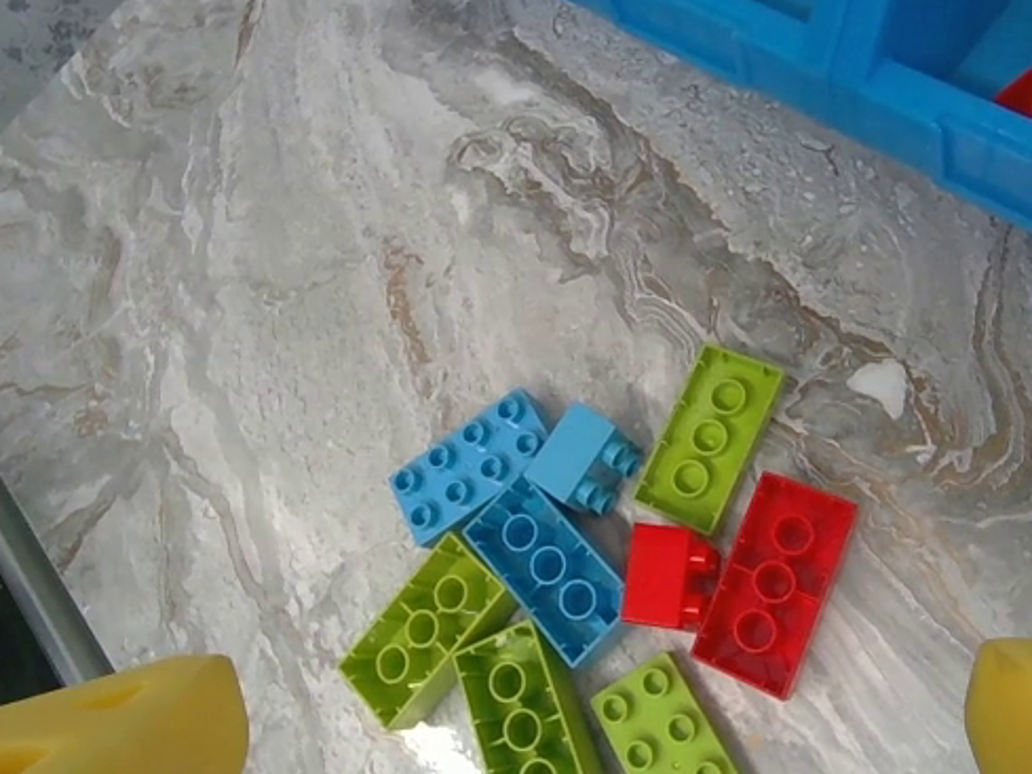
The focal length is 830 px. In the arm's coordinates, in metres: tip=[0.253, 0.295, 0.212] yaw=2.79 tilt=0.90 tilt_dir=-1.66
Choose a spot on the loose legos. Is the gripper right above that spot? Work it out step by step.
Loose legos: at (594, 606)
Going straight down, the gripper lands at: (796, 714)
Error right in the image ≈ -0.059 m
Error up in the image ≈ 0.034 m
Image right, in the arm's axes = (cos(yaw), sin(yaw)) = (cos(2.79), sin(2.79)) = (-0.939, 0.344)
Image up, in the arm's axes = (-sin(yaw), cos(yaw)) = (-0.344, -0.939)
Move = error right * image right + error up * image up = -0.059 * (-0.939, 0.344) + 0.034 * (-0.344, -0.939) = (0.044, -0.052) m
New position = tip + move = (0.253, 0.295) + (0.044, -0.052) = (0.297, 0.243) m
Length of the move = sqrt(0.044^2 + (-0.052)^2) = 0.068 m
Lined up (within 0.02 m)? 0.068 >= 0.02, so no
